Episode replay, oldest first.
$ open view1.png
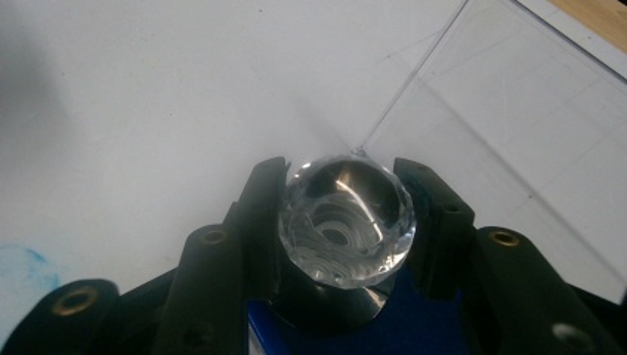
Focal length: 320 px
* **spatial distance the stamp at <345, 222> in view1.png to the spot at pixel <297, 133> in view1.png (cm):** 10.3
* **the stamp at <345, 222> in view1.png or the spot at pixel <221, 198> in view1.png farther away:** spot at pixel <221, 198> in view1.png
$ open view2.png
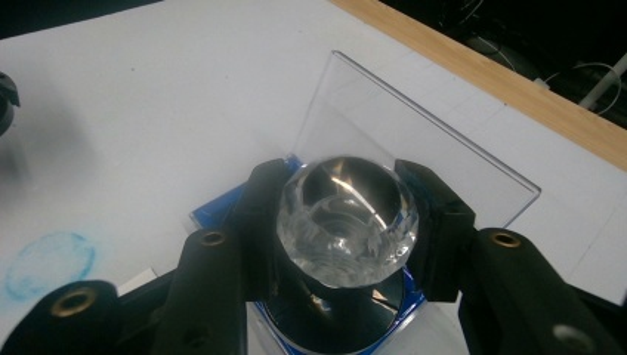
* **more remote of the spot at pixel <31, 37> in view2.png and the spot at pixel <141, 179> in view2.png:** spot at pixel <31, 37> in view2.png
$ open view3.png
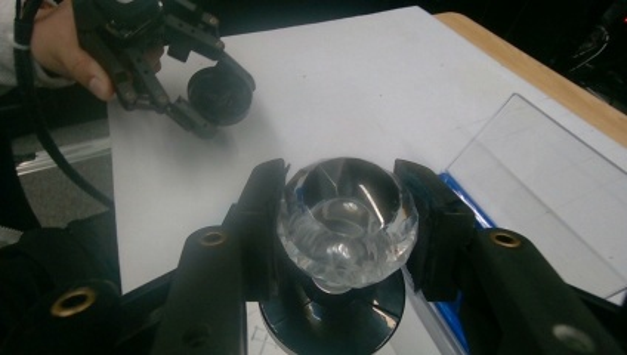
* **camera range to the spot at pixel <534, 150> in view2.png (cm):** 28.7
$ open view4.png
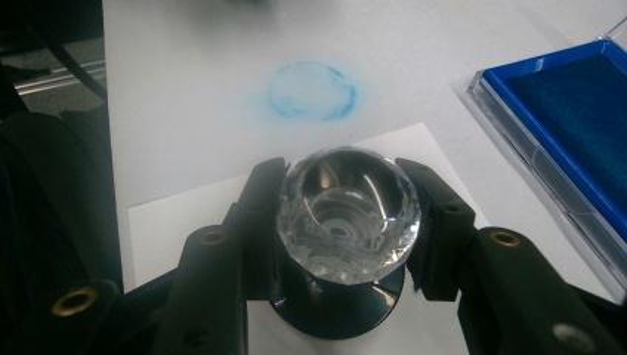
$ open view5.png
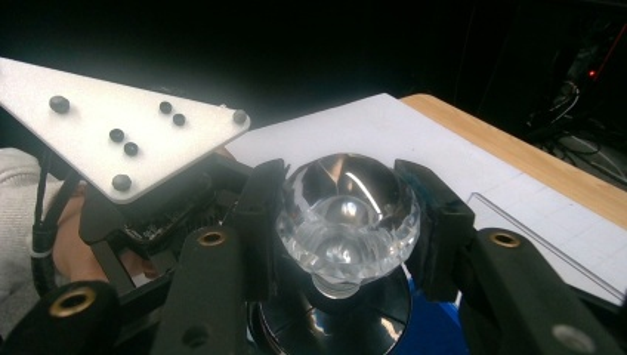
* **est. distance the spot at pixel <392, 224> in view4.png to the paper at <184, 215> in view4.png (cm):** 9.7
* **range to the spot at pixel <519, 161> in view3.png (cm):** 24.4
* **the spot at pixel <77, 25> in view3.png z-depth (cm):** 23.4
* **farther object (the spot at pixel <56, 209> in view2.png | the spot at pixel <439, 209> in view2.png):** spot at pixel <56, 209> in view2.png
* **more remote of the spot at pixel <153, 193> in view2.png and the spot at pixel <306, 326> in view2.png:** spot at pixel <153, 193> in view2.png
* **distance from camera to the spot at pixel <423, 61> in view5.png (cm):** 137.6
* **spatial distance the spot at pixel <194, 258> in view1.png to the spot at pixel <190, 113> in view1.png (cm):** 13.6
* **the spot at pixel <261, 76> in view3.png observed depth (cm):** 39.3
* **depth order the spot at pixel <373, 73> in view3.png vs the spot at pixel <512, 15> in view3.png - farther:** spot at pixel <512, 15> in view3.png
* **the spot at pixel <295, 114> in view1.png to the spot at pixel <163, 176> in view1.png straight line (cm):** 7.9
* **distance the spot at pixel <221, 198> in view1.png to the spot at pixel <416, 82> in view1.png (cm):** 14.0
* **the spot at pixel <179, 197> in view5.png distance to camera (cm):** 15.9
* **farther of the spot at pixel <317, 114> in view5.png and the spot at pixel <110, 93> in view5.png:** spot at pixel <317, 114> in view5.png
